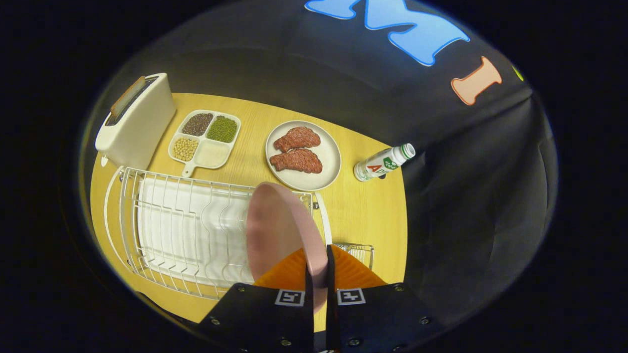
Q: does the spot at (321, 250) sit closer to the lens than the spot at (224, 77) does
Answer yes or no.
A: Yes.
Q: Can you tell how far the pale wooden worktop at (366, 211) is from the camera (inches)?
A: The depth at the pale wooden worktop at (366, 211) is 17.9in.
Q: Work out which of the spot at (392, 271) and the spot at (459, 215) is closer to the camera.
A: Measured from the camera, the closer of the spot at (392, 271) and the spot at (459, 215) is the spot at (392, 271).
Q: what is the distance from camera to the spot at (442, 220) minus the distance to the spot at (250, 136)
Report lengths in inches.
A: The spot at (442, 220) is farther from the camera than the spot at (250, 136) by 8.5in.
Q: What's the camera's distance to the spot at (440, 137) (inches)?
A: The estimated depth of the spot at (440, 137) from the camera is 21.7in.
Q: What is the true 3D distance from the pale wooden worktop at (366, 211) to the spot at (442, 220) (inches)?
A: The segment joining the pale wooden worktop at (366, 211) and the spot at (442, 220) has a length of 20.1in.
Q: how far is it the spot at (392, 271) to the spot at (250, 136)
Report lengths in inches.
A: As the crow flies, the spot at (392, 271) to the spot at (250, 136) is 24.9in.
